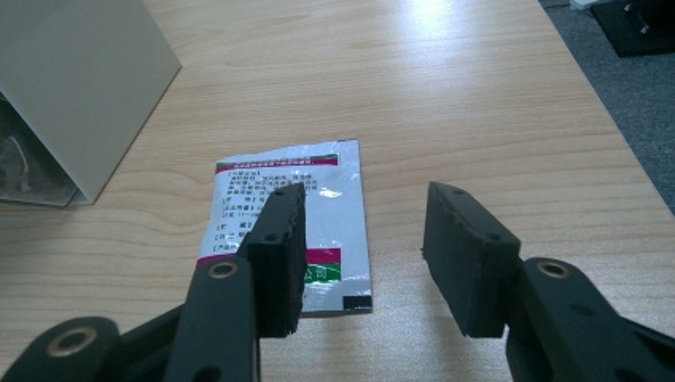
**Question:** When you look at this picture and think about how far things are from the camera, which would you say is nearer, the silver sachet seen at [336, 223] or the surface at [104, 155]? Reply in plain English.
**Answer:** The silver sachet seen at [336, 223], by the look of it.

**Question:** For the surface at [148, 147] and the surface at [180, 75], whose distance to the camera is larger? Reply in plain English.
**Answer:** Looks like the surface at [180, 75].

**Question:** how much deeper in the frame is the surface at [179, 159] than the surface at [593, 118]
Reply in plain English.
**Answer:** Roughly 3.8 centimeters.

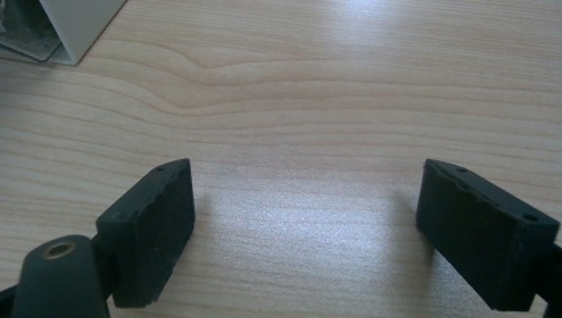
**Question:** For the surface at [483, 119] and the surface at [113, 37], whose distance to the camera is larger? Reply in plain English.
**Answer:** Looks like the surface at [113, 37].

